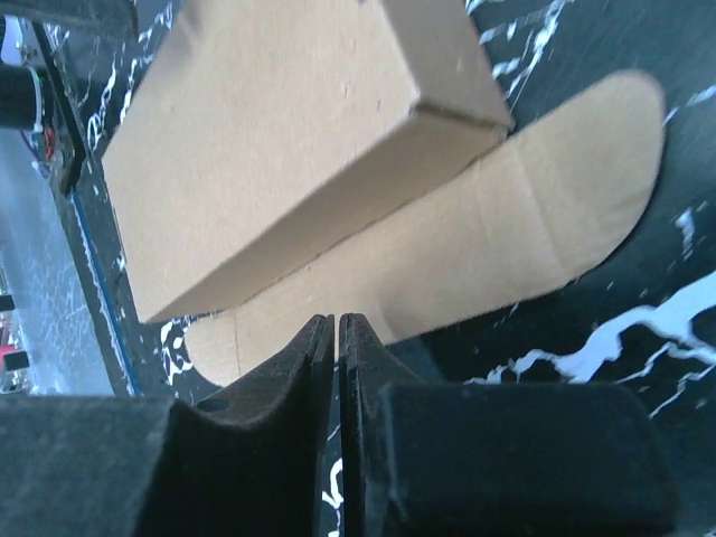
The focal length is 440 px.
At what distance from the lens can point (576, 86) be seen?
0.397 ft

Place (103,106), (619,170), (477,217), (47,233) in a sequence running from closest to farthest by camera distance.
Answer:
(619,170) → (477,217) → (103,106) → (47,233)

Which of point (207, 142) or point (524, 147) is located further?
point (207, 142)

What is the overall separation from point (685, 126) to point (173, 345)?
31.0 cm

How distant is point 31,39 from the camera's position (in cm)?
46.2

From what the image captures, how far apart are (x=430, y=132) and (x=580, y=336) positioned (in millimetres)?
73

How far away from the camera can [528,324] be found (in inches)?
5.41

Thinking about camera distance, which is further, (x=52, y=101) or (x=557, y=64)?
(x=52, y=101)

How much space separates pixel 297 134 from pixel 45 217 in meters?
0.540

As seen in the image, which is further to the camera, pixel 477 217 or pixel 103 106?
pixel 103 106

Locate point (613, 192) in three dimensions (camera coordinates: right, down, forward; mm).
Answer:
(68, -21, 117)

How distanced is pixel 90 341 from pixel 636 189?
0.497m

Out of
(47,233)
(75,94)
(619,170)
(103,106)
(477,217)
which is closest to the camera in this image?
(619,170)

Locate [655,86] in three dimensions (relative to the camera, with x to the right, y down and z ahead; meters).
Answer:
(0.074, -0.046, 0.109)

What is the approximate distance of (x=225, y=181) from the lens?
149 mm

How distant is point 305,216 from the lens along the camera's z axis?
13.8 cm

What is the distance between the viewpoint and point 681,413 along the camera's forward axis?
0.112m

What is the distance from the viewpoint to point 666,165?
0.358 feet

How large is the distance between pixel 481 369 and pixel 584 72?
0.313 ft

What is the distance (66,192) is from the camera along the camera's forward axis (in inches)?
17.49

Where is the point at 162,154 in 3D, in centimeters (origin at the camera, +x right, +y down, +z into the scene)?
(-8.0, -4.8, 17.9)

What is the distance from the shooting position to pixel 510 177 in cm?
13.6

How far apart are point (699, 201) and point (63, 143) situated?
506 mm
